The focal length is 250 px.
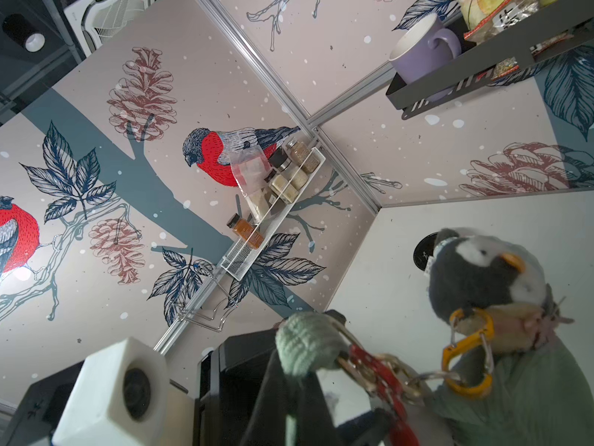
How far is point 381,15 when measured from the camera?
543mm

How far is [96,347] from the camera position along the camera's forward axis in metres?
0.610

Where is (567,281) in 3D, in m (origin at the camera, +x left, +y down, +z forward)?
(-0.483, 0.098, 0.462)

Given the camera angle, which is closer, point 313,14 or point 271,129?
point 313,14

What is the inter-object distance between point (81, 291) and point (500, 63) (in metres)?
0.919

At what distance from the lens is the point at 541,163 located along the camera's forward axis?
58.9cm

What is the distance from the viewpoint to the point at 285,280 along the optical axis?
87.5cm

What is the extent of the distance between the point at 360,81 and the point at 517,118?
1.183ft

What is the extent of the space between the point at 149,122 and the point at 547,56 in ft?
2.619

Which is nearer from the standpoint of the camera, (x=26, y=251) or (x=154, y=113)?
(x=26, y=251)

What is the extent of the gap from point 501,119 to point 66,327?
1107mm

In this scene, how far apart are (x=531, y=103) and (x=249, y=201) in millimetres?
661

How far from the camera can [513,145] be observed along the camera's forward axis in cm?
59.8

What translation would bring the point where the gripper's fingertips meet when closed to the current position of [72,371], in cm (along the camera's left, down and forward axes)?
(9.1, 0.8, 0.6)

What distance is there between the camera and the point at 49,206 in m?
0.567

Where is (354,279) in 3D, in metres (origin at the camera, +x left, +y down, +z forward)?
(-0.194, 0.176, 0.852)

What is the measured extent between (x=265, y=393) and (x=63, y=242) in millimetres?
747

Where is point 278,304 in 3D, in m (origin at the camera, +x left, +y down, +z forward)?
(0.065, 0.262, 0.862)

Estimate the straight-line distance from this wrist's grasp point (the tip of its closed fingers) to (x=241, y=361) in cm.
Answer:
7.8

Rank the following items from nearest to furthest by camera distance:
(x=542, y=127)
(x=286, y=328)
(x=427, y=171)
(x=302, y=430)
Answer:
1. (x=302, y=430)
2. (x=286, y=328)
3. (x=542, y=127)
4. (x=427, y=171)

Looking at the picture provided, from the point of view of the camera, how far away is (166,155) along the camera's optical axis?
0.687 m

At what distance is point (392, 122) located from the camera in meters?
0.729

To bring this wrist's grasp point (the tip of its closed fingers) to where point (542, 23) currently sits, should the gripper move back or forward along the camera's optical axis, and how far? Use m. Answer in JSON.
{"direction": "forward", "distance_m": 0.201}

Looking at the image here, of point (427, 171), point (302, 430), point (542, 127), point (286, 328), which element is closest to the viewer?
point (302, 430)

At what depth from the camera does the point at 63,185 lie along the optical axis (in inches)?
22.80

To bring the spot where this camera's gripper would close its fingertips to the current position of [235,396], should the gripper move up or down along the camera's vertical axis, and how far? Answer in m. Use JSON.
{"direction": "down", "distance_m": 0.050}

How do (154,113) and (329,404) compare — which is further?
(154,113)
